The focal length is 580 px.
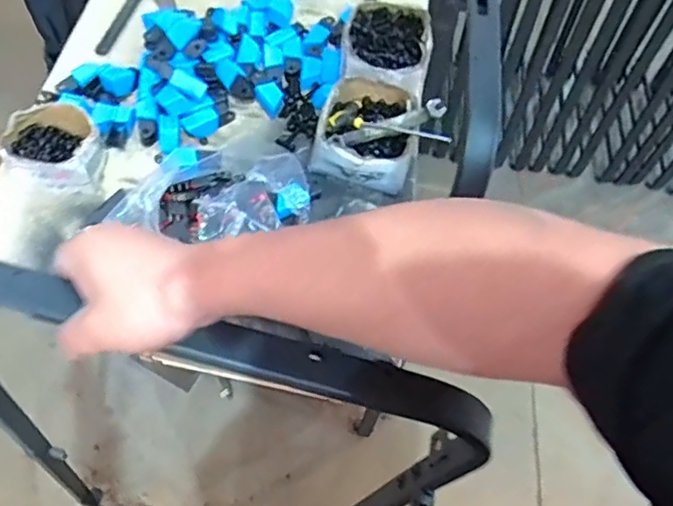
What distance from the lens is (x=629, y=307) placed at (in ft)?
0.924

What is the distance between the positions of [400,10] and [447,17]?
116 mm

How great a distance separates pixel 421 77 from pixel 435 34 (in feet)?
0.301

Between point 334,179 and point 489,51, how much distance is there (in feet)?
1.158

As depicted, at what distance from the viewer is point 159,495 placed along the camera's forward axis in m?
1.343

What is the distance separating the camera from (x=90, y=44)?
3.293 ft

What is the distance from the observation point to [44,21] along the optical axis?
1863 mm

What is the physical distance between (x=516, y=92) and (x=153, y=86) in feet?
6.425

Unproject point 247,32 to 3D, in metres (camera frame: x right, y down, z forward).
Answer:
(-0.160, -0.398, 1.040)

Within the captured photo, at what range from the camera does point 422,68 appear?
3.318 feet

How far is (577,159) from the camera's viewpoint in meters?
2.438

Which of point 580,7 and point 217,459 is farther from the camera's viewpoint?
point 580,7

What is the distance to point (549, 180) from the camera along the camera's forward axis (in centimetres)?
204.9

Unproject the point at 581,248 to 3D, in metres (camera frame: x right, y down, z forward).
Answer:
(0.128, -0.002, 0.314)

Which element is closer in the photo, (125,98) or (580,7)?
(125,98)

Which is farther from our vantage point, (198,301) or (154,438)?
(154,438)

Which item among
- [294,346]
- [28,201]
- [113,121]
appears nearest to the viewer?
[294,346]

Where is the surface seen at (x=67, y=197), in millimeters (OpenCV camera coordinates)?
(-392, -81, 815)

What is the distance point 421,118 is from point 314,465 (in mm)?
899

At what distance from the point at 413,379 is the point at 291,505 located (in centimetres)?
109.9

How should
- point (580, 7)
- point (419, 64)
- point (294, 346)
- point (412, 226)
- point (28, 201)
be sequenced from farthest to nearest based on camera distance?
point (580, 7), point (419, 64), point (28, 201), point (294, 346), point (412, 226)

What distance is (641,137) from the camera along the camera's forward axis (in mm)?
2613

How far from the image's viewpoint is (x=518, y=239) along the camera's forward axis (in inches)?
12.36
